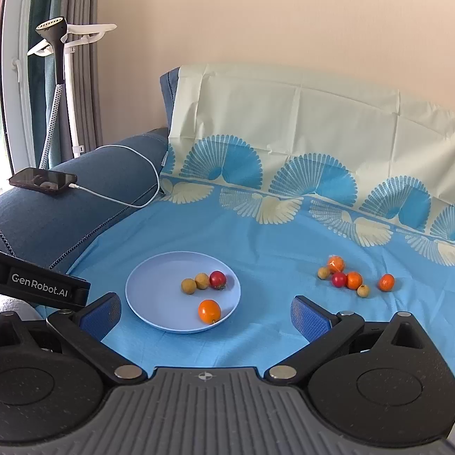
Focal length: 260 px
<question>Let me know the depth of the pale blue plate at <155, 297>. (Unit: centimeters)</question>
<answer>roughly 43.3 cm</answer>
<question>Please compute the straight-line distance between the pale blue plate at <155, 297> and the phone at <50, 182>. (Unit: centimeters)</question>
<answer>roughly 30.9 cm</answer>
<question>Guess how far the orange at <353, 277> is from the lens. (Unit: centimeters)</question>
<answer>roughly 45.6 cm</answer>
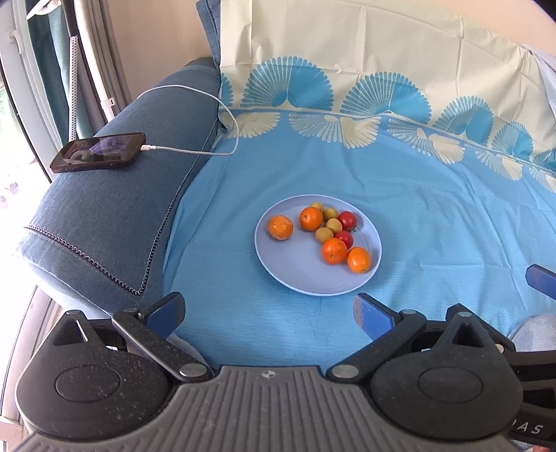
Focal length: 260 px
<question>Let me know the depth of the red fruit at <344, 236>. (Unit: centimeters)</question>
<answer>roughly 38.1 cm</answer>
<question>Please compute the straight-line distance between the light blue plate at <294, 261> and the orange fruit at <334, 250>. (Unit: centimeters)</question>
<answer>roughly 6.3 cm</answer>
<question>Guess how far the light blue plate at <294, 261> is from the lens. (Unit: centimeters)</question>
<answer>roughly 38.1 cm</answer>
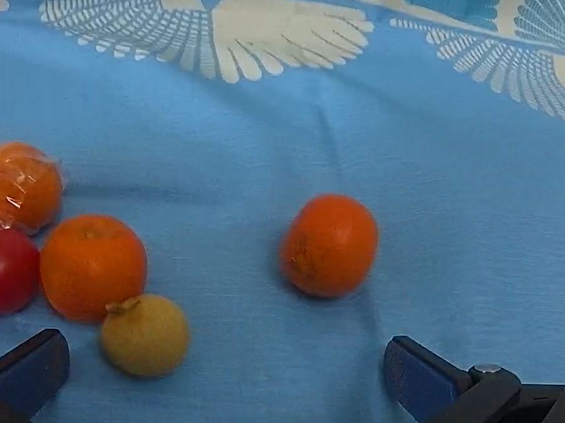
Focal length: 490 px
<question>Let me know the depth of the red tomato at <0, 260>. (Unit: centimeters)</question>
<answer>roughly 14.4 cm</answer>
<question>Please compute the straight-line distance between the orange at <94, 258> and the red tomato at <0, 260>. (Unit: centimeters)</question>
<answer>roughly 3.2 cm</answer>
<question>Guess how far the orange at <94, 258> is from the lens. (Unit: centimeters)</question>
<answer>roughly 14.7 cm</answer>
